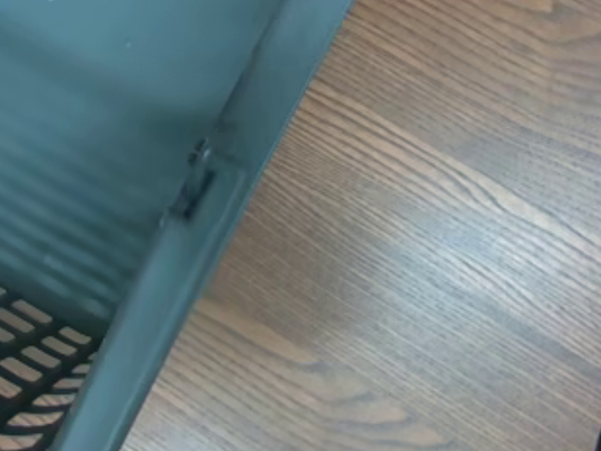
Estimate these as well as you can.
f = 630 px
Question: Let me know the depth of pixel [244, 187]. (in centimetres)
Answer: 15.2 centimetres

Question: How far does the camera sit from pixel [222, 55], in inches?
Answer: 17.1 inches

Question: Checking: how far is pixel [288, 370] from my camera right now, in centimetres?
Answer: 43.4 centimetres

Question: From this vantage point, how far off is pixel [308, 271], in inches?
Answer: 17.1 inches

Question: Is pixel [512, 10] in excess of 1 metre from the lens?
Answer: nope

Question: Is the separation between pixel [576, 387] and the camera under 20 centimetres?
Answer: nope

